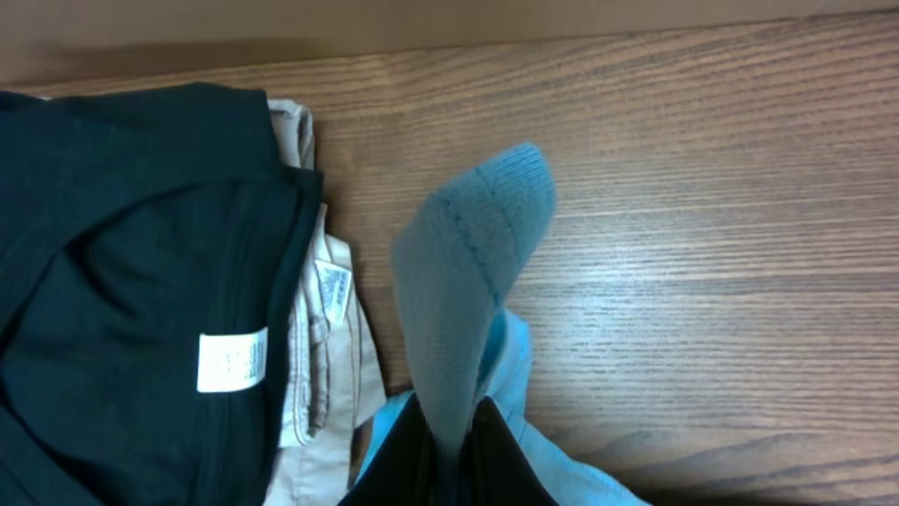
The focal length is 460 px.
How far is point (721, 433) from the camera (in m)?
0.271
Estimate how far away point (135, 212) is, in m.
0.212
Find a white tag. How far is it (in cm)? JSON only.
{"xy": [232, 353], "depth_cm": 20.8}
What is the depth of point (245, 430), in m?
0.218
